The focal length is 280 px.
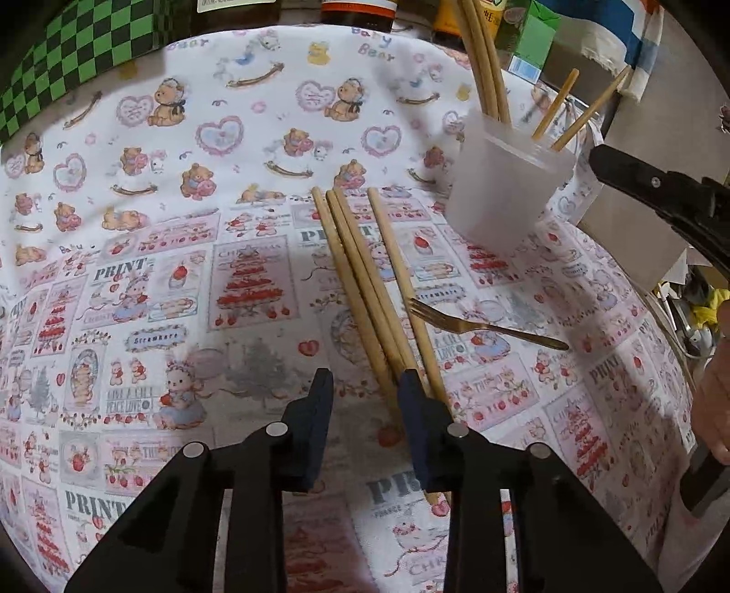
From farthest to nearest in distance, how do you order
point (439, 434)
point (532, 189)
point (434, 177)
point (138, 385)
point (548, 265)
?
point (434, 177) → point (548, 265) → point (532, 189) → point (138, 385) → point (439, 434)

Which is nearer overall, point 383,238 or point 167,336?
point 167,336

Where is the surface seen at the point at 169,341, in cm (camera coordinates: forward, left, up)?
(12.9, 10.8, -2.1)

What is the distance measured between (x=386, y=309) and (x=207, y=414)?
0.112 m

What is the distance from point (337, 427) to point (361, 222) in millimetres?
152

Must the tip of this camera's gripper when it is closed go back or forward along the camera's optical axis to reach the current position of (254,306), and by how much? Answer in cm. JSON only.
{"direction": "forward", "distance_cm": 2.2}

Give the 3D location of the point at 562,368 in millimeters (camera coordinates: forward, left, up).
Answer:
(154, -137, -44)

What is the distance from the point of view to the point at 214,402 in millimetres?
116

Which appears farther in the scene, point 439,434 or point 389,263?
point 389,263

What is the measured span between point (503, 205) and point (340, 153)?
13.7 cm

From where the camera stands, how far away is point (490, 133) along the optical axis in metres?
0.147

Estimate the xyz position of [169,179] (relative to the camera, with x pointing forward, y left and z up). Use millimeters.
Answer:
(163, 150, 97)

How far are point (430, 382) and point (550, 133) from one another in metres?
0.339

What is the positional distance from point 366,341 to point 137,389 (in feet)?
0.430

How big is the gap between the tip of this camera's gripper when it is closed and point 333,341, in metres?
0.027

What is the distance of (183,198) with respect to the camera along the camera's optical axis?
183mm

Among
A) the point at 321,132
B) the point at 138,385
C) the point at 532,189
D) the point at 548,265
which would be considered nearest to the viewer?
the point at 138,385

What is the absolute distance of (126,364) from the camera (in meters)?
0.114

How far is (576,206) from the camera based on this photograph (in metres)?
0.343

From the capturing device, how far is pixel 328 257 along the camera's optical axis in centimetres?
18.4

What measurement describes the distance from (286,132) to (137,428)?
0.709ft

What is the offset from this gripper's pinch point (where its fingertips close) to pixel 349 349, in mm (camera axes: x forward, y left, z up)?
(14, 7, 11)

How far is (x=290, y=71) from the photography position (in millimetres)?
137

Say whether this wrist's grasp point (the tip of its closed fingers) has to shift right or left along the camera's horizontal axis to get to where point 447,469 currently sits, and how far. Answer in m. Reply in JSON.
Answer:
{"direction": "right", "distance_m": 0.021}

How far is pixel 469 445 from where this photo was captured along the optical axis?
0.064m

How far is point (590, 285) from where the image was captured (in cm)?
21.6
